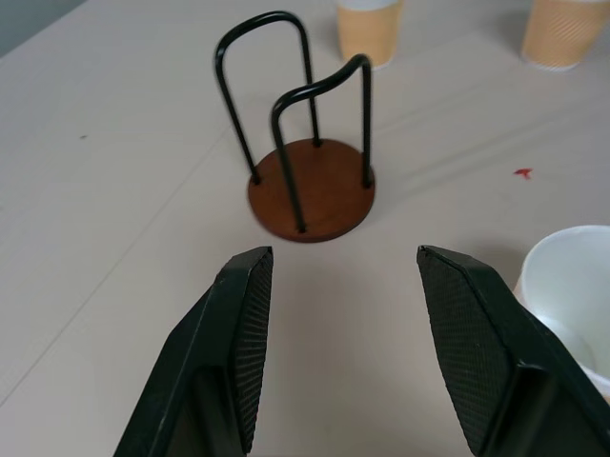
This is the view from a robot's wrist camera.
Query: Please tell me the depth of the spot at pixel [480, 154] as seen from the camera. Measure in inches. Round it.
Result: about 12 in
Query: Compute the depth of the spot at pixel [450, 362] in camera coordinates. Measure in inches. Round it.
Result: about 3 in
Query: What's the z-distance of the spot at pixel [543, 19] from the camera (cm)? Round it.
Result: about 32 cm
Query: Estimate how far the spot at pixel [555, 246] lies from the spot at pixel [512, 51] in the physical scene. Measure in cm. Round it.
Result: about 30 cm
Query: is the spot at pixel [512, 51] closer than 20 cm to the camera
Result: nope
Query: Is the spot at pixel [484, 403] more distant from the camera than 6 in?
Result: nope
